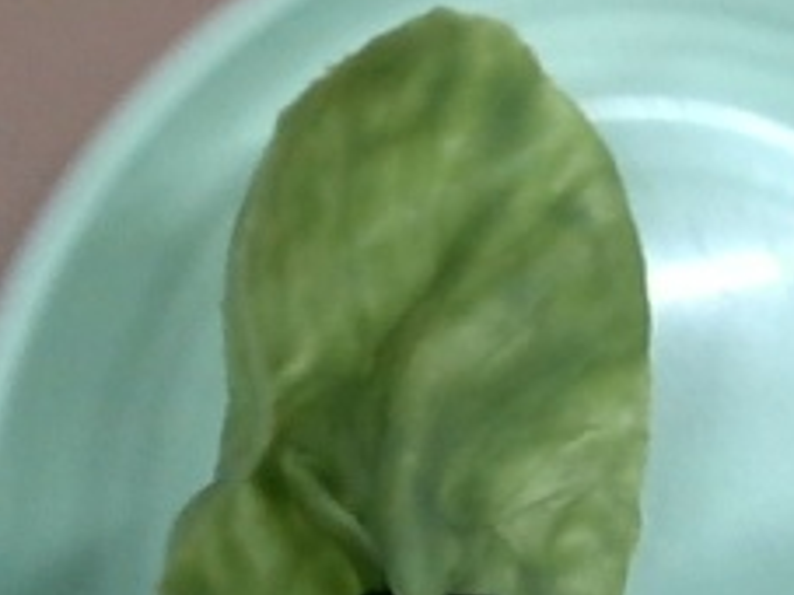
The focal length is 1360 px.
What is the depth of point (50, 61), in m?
0.198
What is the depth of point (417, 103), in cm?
18.0
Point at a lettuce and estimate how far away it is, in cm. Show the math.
Pixel: (435, 432)
Opposite edges: (225, 336), (647, 424)
Size in pixels = sqrt((647 - 225)**2 + (424 - 336)**2) = 431 px
Physical size ~ 5.5 cm
Depth = focal length * physical size / size in pixels = 1360 * 5.5 / 431 = 17.4 cm
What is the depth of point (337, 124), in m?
0.181
